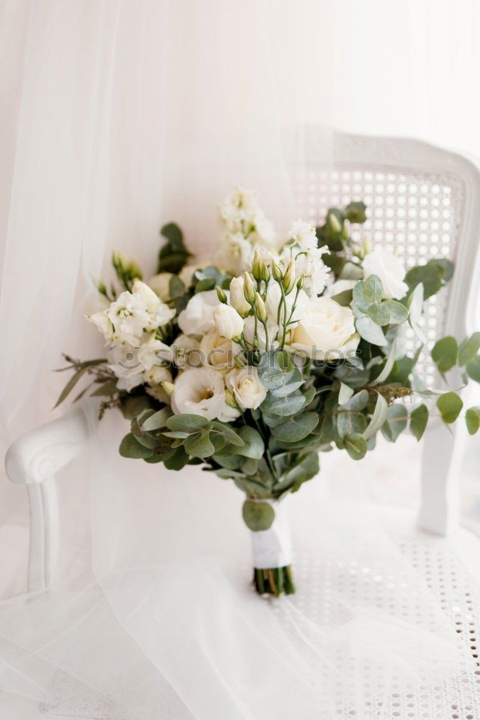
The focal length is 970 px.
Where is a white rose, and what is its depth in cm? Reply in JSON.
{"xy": [325, 330], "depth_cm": 105.3}
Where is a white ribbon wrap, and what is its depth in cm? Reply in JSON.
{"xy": [273, 540], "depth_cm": 123.1}
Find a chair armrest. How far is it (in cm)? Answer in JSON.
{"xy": [47, 448], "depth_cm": 112.3}
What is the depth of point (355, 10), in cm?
120.2
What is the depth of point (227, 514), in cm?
136.6
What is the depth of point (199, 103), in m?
1.25
